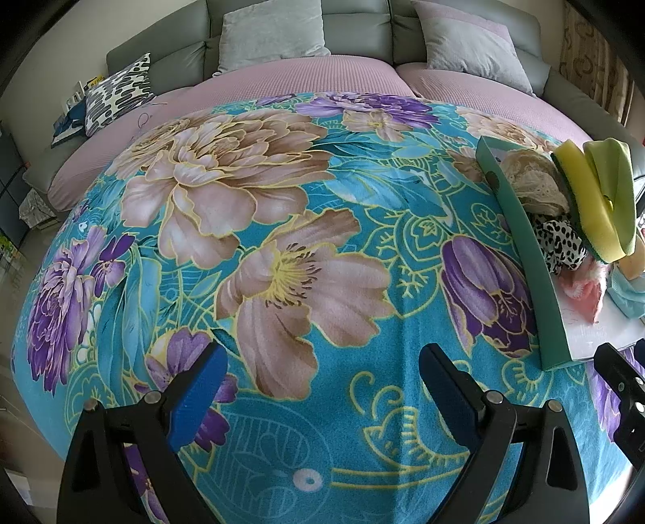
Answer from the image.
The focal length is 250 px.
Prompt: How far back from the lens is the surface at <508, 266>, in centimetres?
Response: 15.0 centimetres.

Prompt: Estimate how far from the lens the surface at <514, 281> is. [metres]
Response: 0.143 metres.

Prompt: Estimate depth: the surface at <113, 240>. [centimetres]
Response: 19.7 centimetres.

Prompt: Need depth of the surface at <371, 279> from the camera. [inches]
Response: 6.1 inches.

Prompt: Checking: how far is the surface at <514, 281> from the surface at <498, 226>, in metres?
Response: 0.053 metres.

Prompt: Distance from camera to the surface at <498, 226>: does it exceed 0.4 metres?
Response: No.

